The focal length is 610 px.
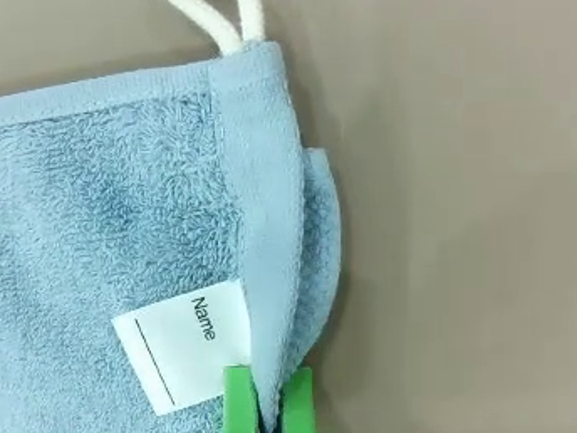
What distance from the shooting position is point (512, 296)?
14.1 cm

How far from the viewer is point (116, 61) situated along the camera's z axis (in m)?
0.14

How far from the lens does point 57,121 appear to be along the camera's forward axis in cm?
14.7

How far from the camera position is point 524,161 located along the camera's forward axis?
0.13 m

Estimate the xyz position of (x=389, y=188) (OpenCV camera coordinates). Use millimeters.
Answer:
(24, -7, 141)

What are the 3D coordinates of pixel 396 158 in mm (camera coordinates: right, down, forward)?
(25, -13, 139)

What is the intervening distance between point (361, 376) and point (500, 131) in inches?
2.75

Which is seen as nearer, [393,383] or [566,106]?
[566,106]

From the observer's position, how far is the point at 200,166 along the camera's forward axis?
14.4 cm

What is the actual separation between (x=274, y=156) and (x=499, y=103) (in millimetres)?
53

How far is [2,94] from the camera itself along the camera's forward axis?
151 mm

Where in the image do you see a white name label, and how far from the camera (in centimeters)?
(187, 343), 15.1 centimeters

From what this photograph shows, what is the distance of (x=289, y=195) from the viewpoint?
0.14m

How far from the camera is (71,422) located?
0.17 metres

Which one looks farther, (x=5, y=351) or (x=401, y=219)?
(x=5, y=351)

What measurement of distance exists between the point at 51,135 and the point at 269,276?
6.8 centimetres

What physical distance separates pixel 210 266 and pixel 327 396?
46mm
